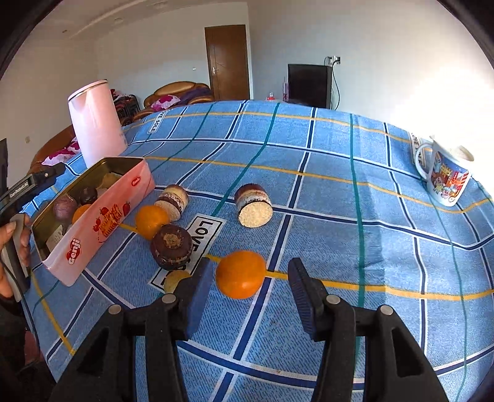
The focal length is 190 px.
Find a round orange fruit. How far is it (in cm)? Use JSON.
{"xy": [240, 274], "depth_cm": 12.2}
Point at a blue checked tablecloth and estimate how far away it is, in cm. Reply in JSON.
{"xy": [340, 216], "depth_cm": 18.8}
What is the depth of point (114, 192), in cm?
18.7
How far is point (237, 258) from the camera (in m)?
0.129
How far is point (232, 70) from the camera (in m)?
3.336
